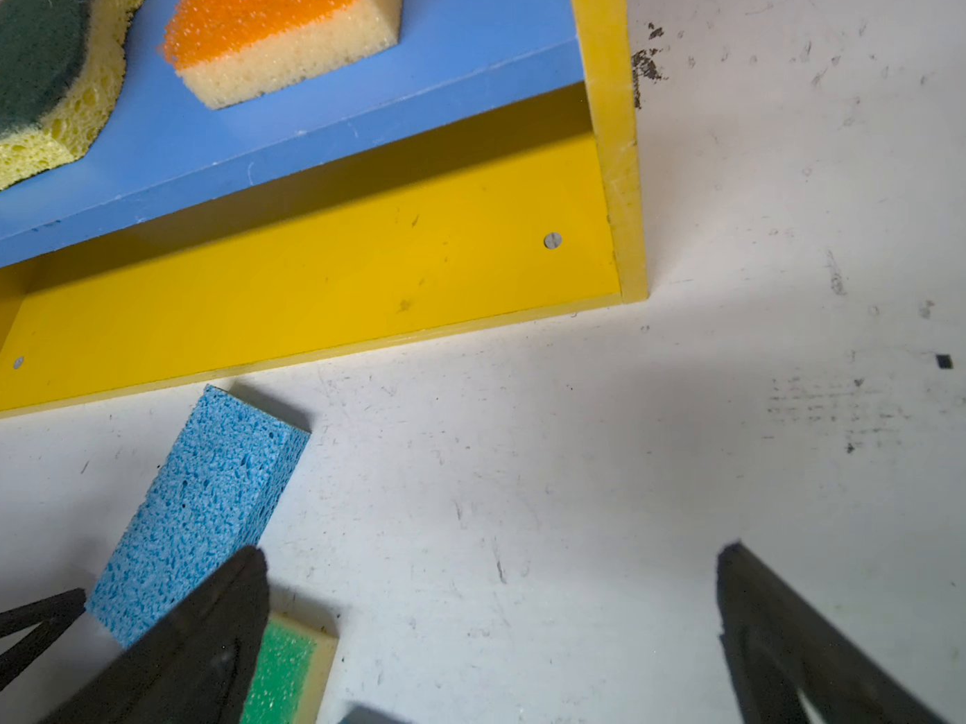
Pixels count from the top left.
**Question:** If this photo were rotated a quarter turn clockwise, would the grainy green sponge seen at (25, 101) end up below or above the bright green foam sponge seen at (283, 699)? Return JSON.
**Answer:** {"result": "above"}

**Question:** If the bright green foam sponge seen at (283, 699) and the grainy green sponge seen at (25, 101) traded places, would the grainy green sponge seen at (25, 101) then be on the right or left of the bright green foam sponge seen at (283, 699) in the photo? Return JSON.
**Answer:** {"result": "right"}

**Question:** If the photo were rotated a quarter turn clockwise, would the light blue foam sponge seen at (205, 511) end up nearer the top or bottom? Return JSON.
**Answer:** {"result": "top"}

